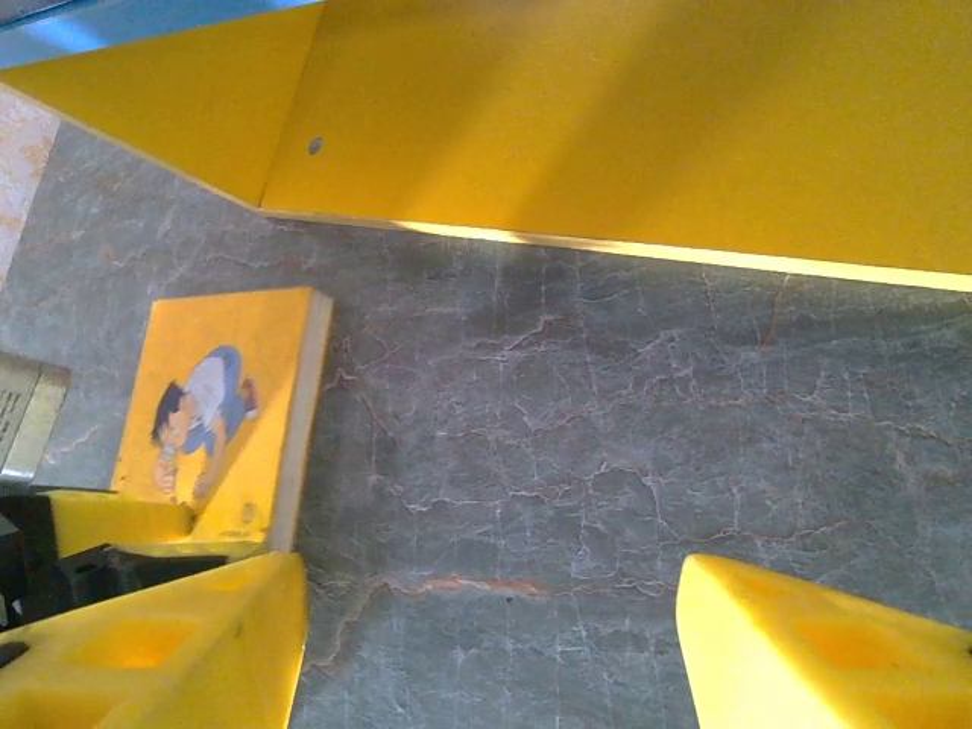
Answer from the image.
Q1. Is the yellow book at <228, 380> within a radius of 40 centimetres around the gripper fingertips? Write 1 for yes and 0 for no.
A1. 1

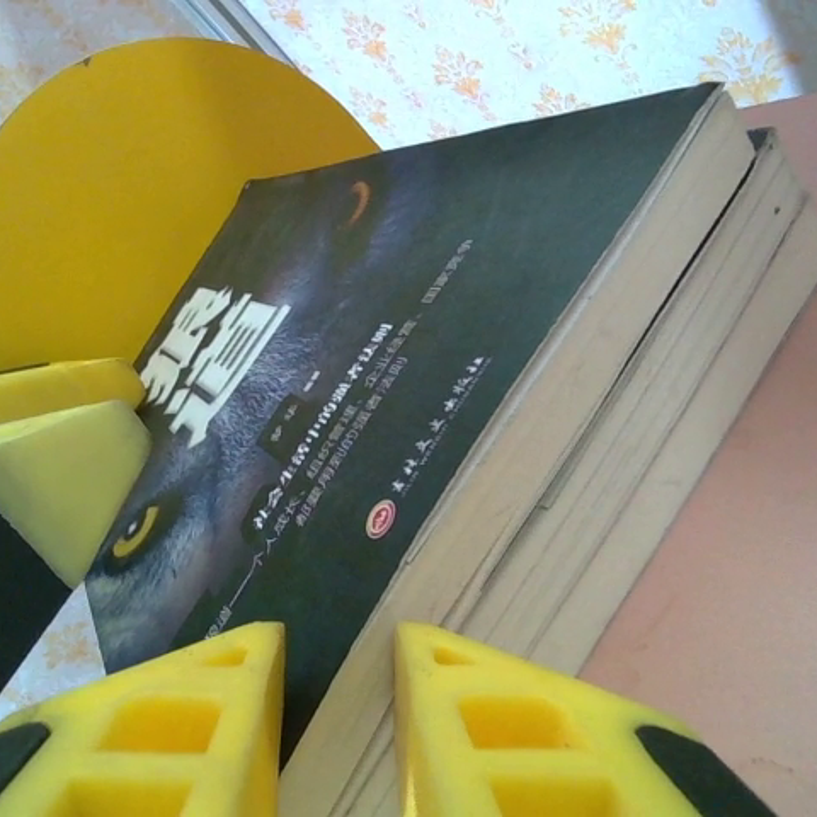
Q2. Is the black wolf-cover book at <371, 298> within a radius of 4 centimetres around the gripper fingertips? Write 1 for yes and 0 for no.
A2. 0

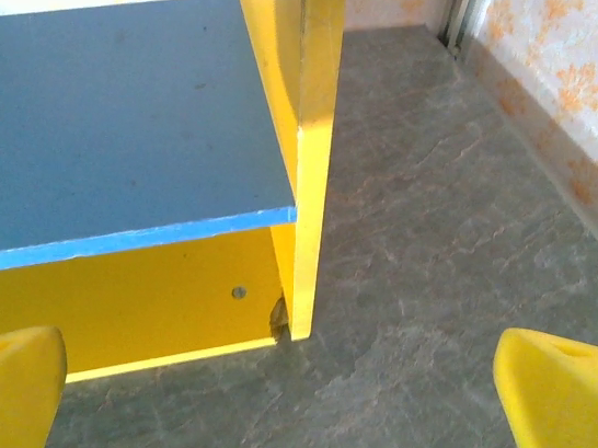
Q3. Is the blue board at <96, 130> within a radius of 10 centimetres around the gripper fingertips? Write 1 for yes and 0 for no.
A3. 0

